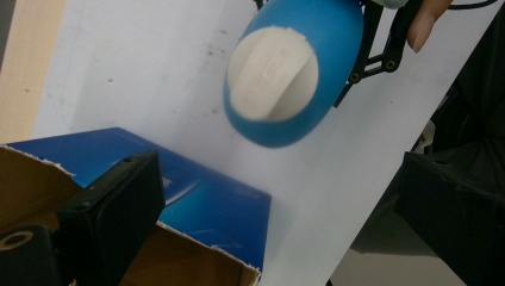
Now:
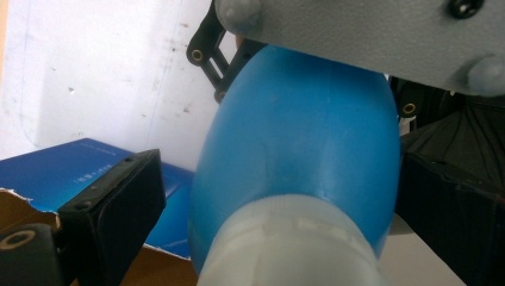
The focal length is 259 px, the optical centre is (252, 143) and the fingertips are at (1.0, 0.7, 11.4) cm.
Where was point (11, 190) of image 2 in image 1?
[58, 164]
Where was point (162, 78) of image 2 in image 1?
[196, 78]
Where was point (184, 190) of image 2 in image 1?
[206, 185]
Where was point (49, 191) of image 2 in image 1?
[88, 170]
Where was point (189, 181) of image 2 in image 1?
[212, 179]
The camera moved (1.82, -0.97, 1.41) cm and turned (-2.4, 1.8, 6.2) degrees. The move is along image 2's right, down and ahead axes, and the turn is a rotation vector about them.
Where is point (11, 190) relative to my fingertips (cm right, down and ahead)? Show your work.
In image 1: (58, 164)
Lens distortion: small
Without the rotation = (58, 164) rotated by (2.4, -1.8, -6.2) degrees = (49, 175)
Parallax in x = 49 - 11 = 38 px
Pixels from centre = 49 - 252 = -203 px
Depth = (focal length * move right - pixels from centre * move ahead) / parallax = (259 * 1.82 - (-203) * 1.41) / 38 = (471.38 - (-286.23)) / 38 = 757.61 / 38 = 19.9 cm
Right of the camera ≈ -18.7 cm
Down from the camera ≈ 3.6 cm
Offset = (right, down, depth) - fingertips = (-18.7, 3.6, 19.9) - (1.0, 0.7, 11.4) = (-19.7, 2.9, 8.5) cm
If I closed now, would that point be between the fingertips? no
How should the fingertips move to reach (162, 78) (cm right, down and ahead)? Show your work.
In image 1: (196, 78)
Lens distortion: small
Without the rotation = (196, 78) rotated by (2.4, -1.8, -6.2) degrees = (179, 73)
Parallax in x = 179 - 162 = 17 px
Pixels from centre = 179 - 252 = -73 px
Depth = (focal length * move right - pixels from centre * move ahead) / parallax = (259 * 1.82 - (-73) * 1.41) / 17 = (471.38 - (-102.93)) / 17 = 574.31 / 17 = 33.8 cm
Right of the camera = (x - centre x) * depth / focal length = (162 - 252) * 33.8 / 259 = -11.7 cm
Down from the camera = (y - centre y) * depth / focal length = (78 - 143) * 33.8 / 259 = -8.5 cm
Offset = (right, down, depth) - fingertips = (-11.7, -8.5, 33.8) - (1.0, 0.7, 11.4) = (-12.7, -9.2, 22.4) cm
If I closed now, would that point be between the fingertips? no
